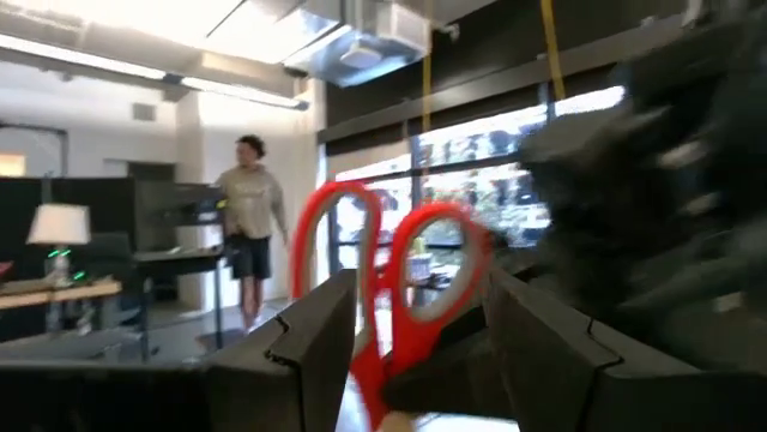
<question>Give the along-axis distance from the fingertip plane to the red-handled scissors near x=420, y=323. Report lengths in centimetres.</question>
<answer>3.3</answer>
